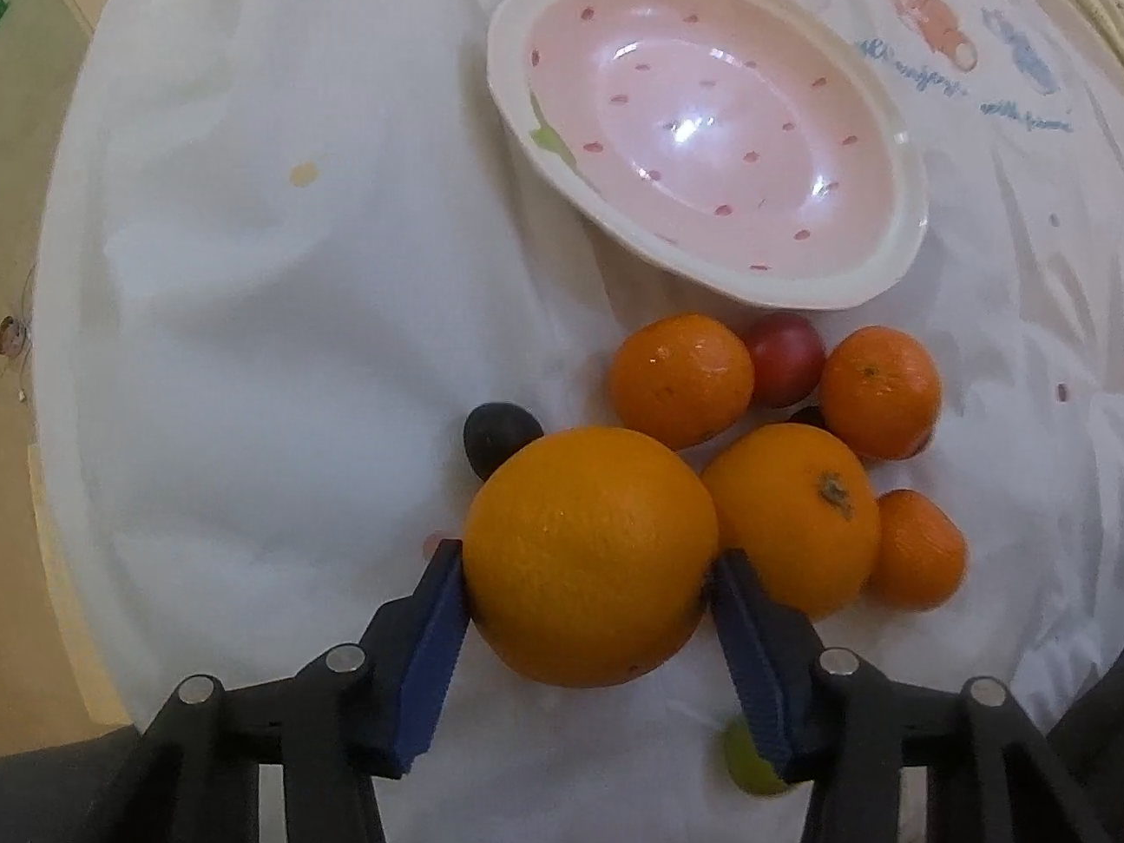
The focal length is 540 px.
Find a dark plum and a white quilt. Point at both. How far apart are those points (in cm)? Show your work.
Dark plum: at (497, 438), depth ≈ 13.8 cm
White quilt: at (259, 352), depth ≈ 12.8 cm
Offset across the image ≈ 7.3 cm
Depth offset = 13.8 - 12.8 = 1.0 cm
Total distance = √(offset across the image² + depth offset²) = √(7.3² + 1.0²) = 7.4 cm
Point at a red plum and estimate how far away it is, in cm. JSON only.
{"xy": [784, 360], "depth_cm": 16.4}
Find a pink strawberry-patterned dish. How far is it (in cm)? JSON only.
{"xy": [894, 130], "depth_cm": 20.2}
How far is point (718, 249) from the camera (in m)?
0.181
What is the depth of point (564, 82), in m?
0.181
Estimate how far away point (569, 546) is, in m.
0.100
